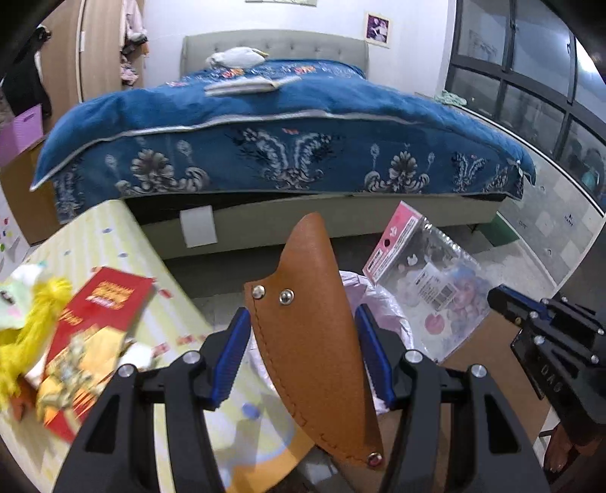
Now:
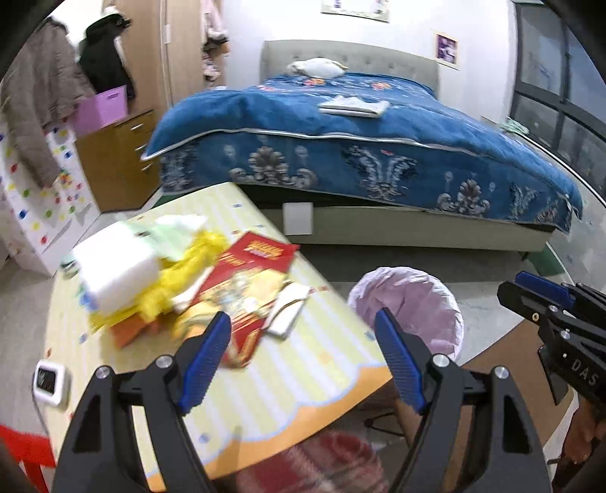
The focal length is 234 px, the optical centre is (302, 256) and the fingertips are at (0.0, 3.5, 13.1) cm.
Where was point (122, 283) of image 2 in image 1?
out of view
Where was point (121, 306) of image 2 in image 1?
out of view
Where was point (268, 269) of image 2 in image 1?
[105, 327]
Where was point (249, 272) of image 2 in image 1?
[86, 334]
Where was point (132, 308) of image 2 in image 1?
out of view
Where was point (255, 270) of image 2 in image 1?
[92, 330]
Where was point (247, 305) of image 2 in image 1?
[84, 381]
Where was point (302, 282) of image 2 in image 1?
[152, 336]
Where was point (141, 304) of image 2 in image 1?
out of view
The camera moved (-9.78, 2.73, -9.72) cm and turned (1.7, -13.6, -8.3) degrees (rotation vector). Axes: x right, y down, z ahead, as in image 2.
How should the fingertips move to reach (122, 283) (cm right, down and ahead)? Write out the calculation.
Same point in image 1: out of view, so can't triangulate
Estimated depth: about 14.2 cm
Right of the camera: about -14.1 cm
Down from the camera: about 2.1 cm
Offset = (right, down, depth) - fingertips = (-14.1, 2.1, 14.2) - (0.0, 3.5, 13.1) = (-14.1, -1.4, 1.1) cm
Is that point where the fingertips would close? no
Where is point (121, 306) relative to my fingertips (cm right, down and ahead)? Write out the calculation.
Same point in image 1: out of view, so can't triangulate
Estimated depth: about 14.5 cm
Right of the camera: about -14.7 cm
Down from the camera: about 4.0 cm
Offset = (right, down, depth) - fingertips = (-14.7, 4.0, 14.5) - (0.0, 3.5, 13.1) = (-14.7, 0.5, 1.4) cm
Is that point where the fingertips would close? no
